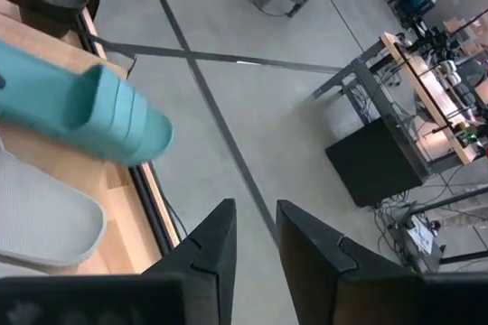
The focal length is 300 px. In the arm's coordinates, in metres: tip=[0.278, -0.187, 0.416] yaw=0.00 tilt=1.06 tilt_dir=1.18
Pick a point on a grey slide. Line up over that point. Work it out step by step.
Grey slide: at (23, 218)
Going straight down, the gripper lands at: (101, 296)
Error right in the image ≈ -0.086 m
Error up in the image ≈ 0.062 m
Image right, in the arm's axes = (cos(yaw), sin(yaw)) = (cos(0.00), sin(0.00)) = (1.000, 0.000)
Image up, in the arm's axes = (-sin(yaw), cos(yaw)) = (0.000, 1.000)
Move = error right * image right + error up * image up = -0.086 * (1.000, 0.000) + 0.062 * (0.000, 1.000) = (-0.086, 0.062) m
New position = tip + move = (0.278, -0.187) + (-0.086, 0.062) = (0.192, -0.125) m
Length of the move = sqrt((-0.086)^2 + 0.062^2) = 0.106 m
Already lined up (within 0.02 m)? 0.106 >= 0.02, so no
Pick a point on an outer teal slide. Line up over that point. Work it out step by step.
Outer teal slide: at (85, 108)
Going straight down, the gripper lands at: (101, 296)
Error right in the image ≈ -0.069 m
Error up in the image ≈ 0.194 m
Image right, in the arm's axes = (cos(yaw), sin(yaw)) = (cos(0.00), sin(0.00)) = (1.000, 0.000)
Image up, in the arm's axes = (-sin(yaw), cos(yaw)) = (0.000, 1.000)
Move = error right * image right + error up * image up = -0.069 * (1.000, 0.000) + 0.194 * (0.000, 1.000) = (-0.069, 0.194) m
New position = tip + move = (0.278, -0.187) + (-0.069, 0.194) = (0.209, 0.007) m
Length of the move = sqrt((-0.069)^2 + 0.194^2) = 0.206 m
Already lined up (within 0.02 m)? 0.206 >= 0.02, so no
